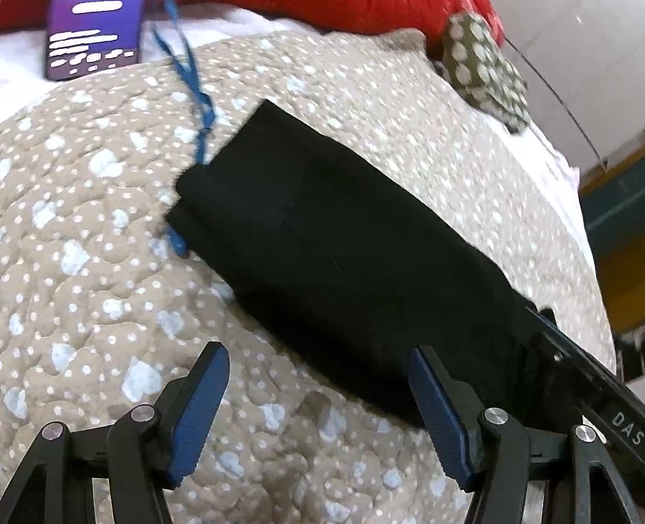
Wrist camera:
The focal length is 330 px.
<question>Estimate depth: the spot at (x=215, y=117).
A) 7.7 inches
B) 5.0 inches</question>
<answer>A) 7.7 inches</answer>
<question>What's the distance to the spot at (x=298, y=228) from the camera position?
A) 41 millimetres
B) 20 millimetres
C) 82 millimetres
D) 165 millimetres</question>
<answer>D) 165 millimetres</answer>
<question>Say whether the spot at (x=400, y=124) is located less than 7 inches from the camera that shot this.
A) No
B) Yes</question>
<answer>A) No</answer>
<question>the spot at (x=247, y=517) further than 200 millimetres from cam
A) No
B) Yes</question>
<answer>A) No</answer>
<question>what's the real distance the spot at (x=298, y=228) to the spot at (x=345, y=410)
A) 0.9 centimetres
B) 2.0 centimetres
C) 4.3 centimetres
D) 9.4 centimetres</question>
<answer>D) 9.4 centimetres</answer>
